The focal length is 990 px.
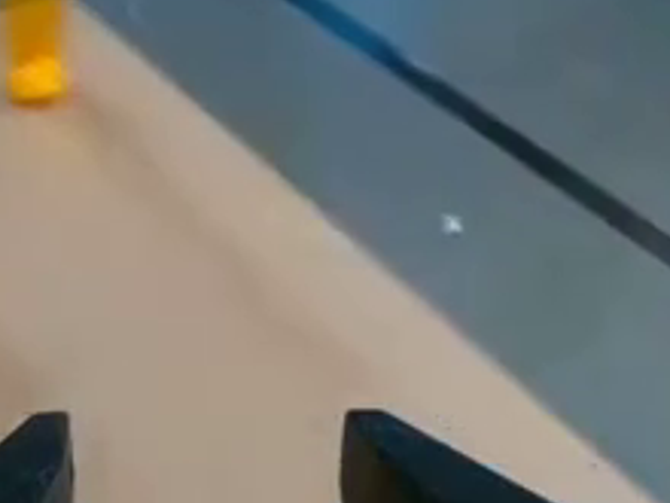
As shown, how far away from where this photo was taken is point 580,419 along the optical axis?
5.235 feet

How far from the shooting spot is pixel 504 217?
1908 millimetres

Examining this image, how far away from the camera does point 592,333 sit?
1.734 metres

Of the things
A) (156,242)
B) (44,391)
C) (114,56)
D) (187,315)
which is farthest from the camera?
(114,56)

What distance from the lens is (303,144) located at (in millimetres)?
1972

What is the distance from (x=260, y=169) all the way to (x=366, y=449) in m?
0.257

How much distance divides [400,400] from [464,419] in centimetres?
1.8

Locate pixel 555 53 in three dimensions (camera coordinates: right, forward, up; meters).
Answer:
(0.469, 2.333, 0.436)

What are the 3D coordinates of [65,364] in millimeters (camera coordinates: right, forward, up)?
(-78, 276, -33)

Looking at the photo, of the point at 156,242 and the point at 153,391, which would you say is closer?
the point at 153,391

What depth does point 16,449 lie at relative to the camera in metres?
0.090

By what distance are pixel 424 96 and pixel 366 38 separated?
22.5cm

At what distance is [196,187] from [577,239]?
1629mm

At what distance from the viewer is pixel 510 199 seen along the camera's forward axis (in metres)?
1.946

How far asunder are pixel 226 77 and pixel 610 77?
2.724 feet

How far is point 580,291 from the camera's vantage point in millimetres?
1801

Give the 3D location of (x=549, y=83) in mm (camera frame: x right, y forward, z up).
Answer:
(439, 2242, 355)

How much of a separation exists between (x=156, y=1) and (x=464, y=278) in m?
1.011

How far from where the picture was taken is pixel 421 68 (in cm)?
221.1

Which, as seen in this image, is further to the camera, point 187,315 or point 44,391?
point 187,315

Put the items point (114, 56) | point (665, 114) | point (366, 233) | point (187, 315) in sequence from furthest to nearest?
point (665, 114), point (366, 233), point (114, 56), point (187, 315)

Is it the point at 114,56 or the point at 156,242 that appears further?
the point at 114,56

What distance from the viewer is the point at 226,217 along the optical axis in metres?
0.330
